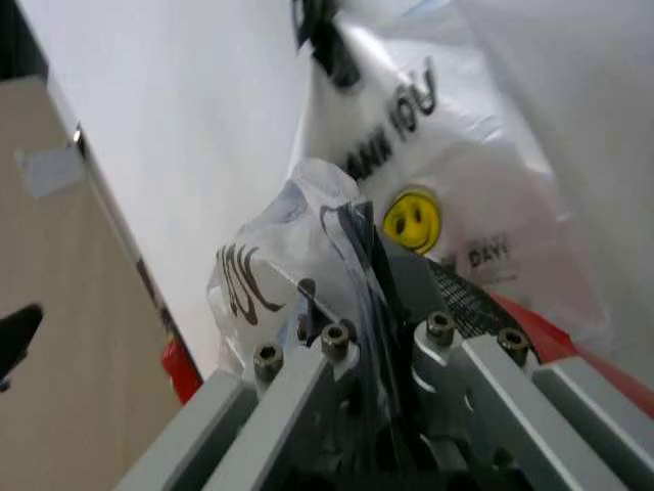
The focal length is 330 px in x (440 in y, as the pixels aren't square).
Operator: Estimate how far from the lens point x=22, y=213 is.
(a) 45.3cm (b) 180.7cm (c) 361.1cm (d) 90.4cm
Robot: b
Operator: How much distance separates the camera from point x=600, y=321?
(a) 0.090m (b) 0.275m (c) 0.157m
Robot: b
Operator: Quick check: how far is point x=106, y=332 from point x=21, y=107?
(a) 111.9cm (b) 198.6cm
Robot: a
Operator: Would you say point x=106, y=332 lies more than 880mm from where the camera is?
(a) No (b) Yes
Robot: b
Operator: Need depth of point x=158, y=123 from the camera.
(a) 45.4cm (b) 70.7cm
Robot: b
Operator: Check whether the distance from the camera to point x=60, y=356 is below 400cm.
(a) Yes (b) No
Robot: a
